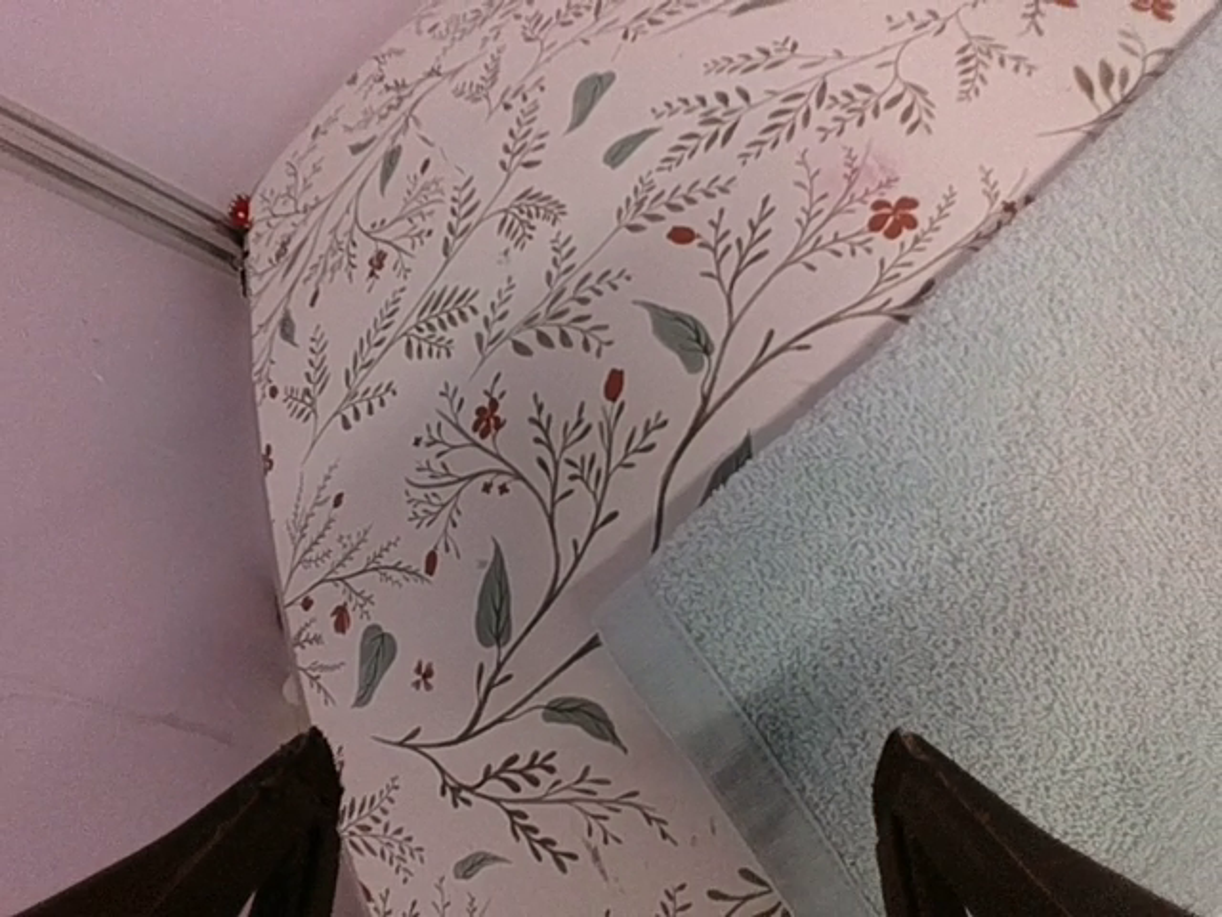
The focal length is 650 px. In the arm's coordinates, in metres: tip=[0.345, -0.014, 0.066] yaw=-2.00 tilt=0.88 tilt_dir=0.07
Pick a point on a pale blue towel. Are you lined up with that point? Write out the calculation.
Pale blue towel: pixel (969, 558)
Where the gripper would land if lowered vertically: (736, 730)
Error right in the image: about 0.057 m
Error up in the image: about 0.036 m
Image right, in the arm's axes = (cos(yaw), sin(yaw)) = (cos(-2.00), sin(-2.00)) = (-0.416, -0.909)
Image up, in the arm's axes = (-sin(yaw), cos(yaw)) = (0.909, -0.416)
Move = error right * image right + error up * image up = 0.057 * (-0.416, -0.909) + 0.036 * (0.909, -0.416) = (0.009, -0.067) m
New position = tip + move = (0.345, -0.014) + (0.009, -0.067) = (0.354, -0.081) m
Distance to move = sqrt(0.009^2 + (-0.067)^2) = 0.068 m
Lined up (within 0.02 m)? 0.068 >= 0.02, so no
